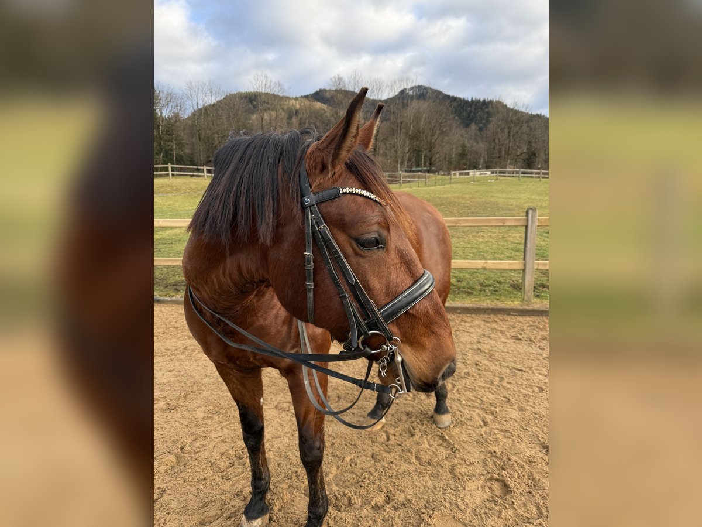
measured depth of the brown horse at (441,271) - 2.85m
